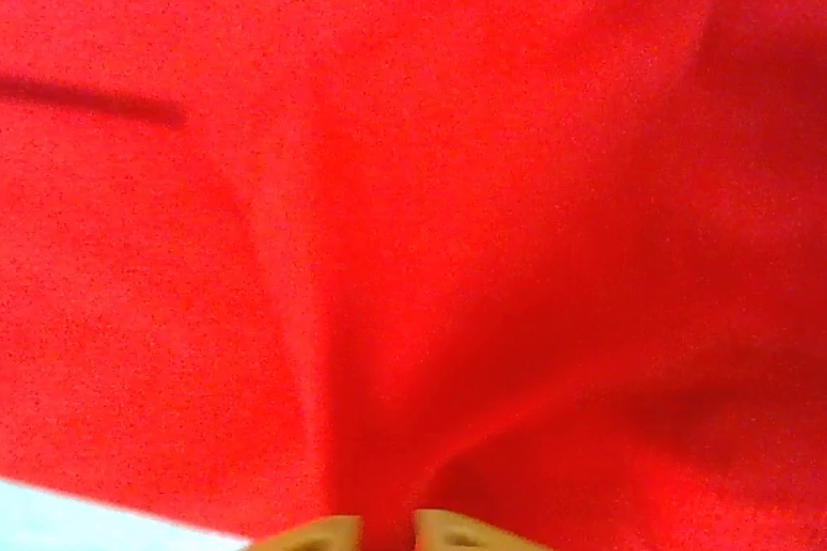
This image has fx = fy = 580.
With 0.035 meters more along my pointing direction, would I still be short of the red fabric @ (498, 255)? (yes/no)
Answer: yes
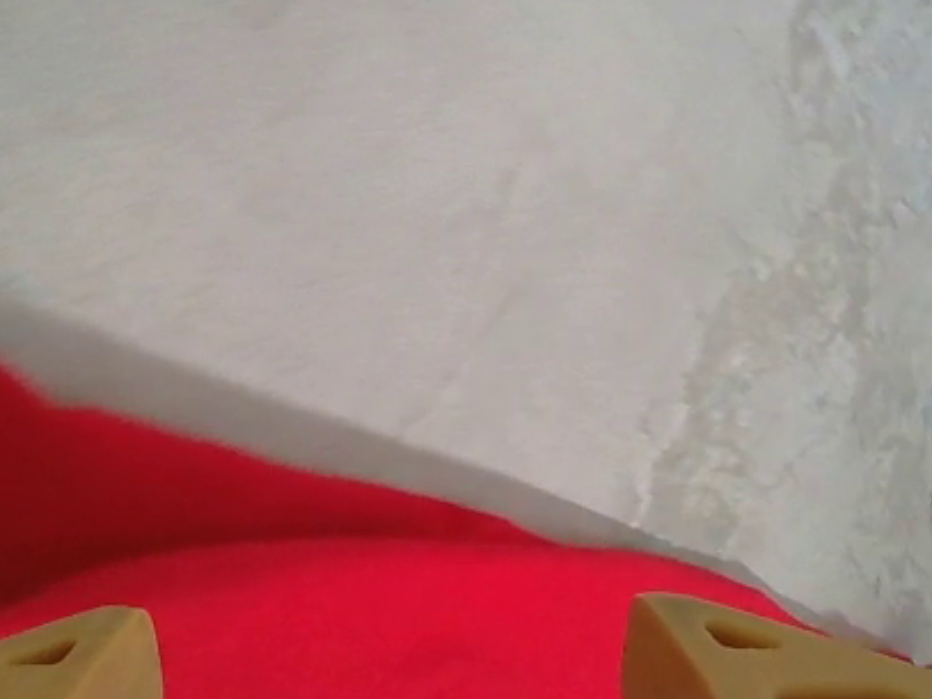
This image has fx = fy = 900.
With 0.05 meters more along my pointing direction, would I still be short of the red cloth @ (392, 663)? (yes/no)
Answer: yes
